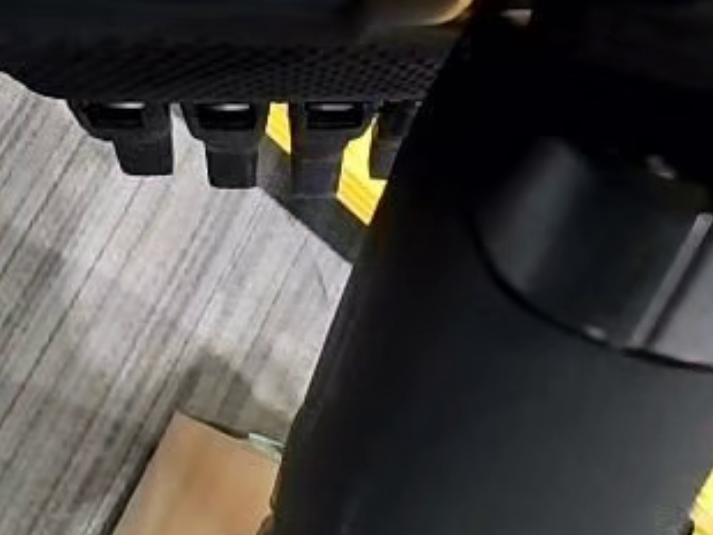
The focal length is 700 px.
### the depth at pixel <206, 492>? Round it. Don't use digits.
Fifty-seven centimetres.

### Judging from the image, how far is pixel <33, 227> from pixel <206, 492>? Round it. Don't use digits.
Twenty-six centimetres.

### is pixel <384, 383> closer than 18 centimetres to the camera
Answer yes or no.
Yes.

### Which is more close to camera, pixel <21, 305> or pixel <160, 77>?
Pixel <160, 77>.

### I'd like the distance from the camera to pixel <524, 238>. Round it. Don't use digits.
Six centimetres.

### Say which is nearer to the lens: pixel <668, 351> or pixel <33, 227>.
Pixel <668, 351>.

